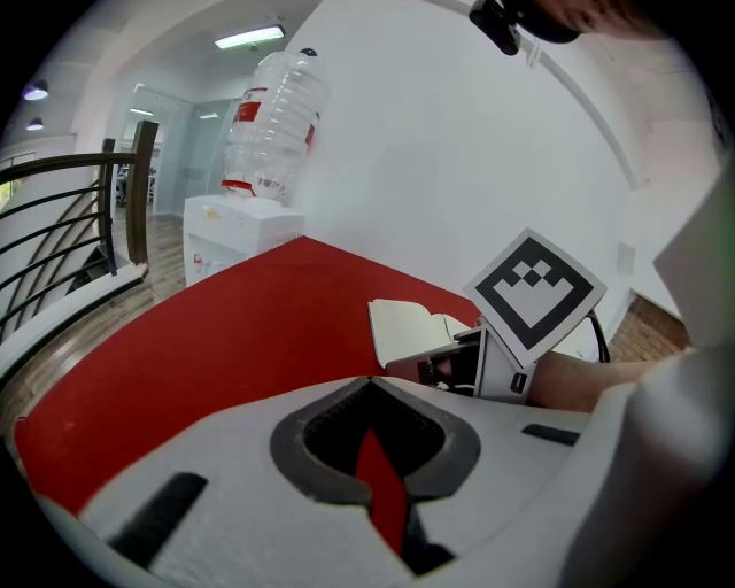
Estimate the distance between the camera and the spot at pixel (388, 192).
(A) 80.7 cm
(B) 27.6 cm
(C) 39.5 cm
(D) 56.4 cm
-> (D)
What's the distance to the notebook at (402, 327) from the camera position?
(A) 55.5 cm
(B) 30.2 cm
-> (B)
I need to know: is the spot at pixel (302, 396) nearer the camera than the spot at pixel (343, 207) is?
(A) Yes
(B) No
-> (A)
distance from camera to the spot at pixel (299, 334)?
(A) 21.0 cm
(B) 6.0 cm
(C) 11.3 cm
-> (A)
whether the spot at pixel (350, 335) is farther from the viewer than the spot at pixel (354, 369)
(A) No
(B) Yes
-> (B)
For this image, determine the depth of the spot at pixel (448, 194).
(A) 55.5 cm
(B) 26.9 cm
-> (A)
